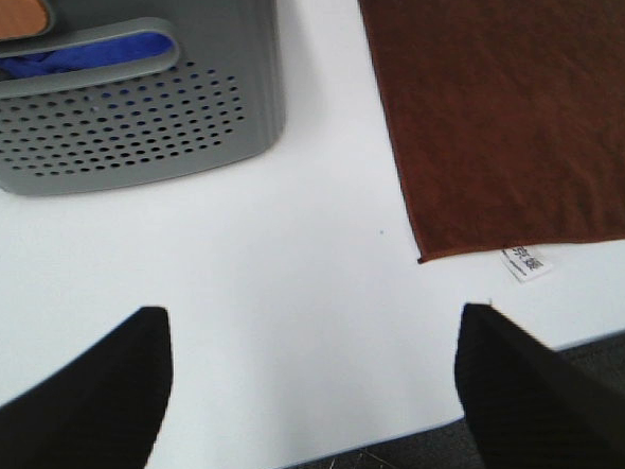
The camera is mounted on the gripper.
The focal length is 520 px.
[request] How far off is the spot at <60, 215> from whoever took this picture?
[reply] 388 millimetres
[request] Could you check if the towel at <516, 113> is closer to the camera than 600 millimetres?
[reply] Yes
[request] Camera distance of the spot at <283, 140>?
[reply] 414 millimetres
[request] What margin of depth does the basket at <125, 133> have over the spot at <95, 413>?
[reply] 244 millimetres
